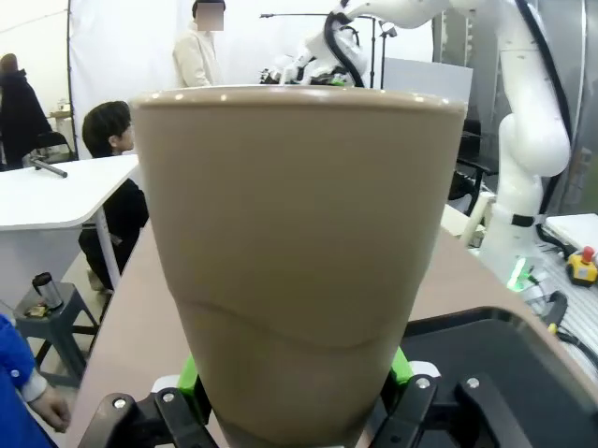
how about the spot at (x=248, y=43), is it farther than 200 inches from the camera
No
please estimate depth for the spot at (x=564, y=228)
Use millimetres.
841 millimetres
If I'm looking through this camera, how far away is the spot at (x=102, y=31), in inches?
70.8 inches
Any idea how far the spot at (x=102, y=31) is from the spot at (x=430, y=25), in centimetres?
281.4 centimetres
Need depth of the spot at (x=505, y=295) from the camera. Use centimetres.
44.3 centimetres
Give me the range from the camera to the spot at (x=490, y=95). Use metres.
3.210 metres
